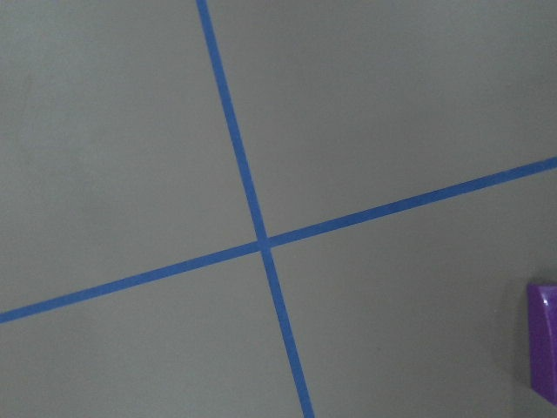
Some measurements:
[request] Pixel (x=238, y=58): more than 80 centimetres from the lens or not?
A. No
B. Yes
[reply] A.
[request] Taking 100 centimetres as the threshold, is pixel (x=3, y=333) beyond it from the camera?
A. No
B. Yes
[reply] A.
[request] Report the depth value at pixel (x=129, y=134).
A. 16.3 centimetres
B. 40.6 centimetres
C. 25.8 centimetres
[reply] B.
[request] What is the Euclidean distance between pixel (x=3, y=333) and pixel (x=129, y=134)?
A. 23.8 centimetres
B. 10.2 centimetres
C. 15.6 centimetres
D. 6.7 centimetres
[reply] A.
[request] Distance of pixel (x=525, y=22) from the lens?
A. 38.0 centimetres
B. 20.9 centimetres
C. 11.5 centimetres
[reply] A.
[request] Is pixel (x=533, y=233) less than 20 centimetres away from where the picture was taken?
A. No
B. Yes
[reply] A.
